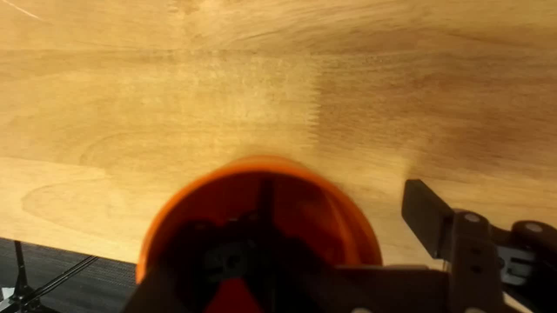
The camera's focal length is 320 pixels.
The surface at (78, 139) from the surface at (424, 231), distance?
A) 218 mm B) 108 mm
Answer:
A)
Estimate the camera's range to the surface at (500, 31).
A) 77 mm B) 139 mm
Answer:
B)
The surface at (33, 222) vs the surface at (424, 231): is the first one farther from the camera?
A) Yes B) No
Answer:
A)
The surface at (445, 90): more than 80 mm from the lens or not?
A) No B) Yes
Answer:
B)
Depth estimate for the surface at (119, 117), please.
A) 95 mm B) 203 mm
Answer:
B)
